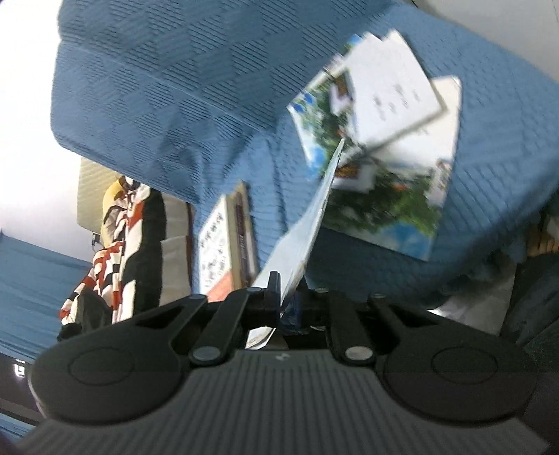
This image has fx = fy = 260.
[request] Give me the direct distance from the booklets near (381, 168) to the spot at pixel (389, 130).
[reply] 0.043 meters
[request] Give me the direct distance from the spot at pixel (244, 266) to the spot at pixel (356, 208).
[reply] 0.207 meters
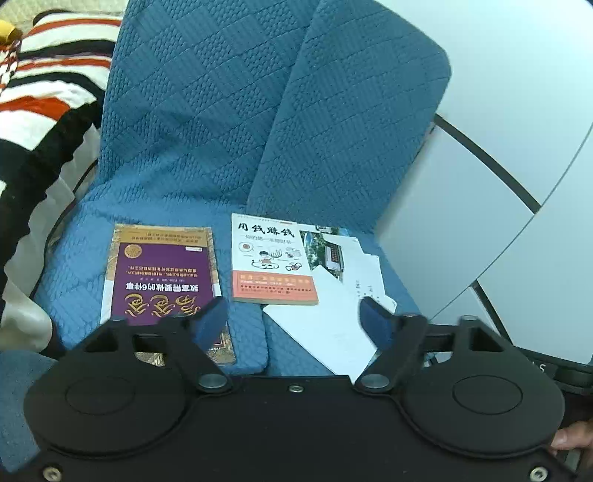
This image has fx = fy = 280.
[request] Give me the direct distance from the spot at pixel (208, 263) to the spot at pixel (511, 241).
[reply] 0.639 meters
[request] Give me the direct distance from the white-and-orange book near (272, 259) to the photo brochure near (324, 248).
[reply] 0.150 meters
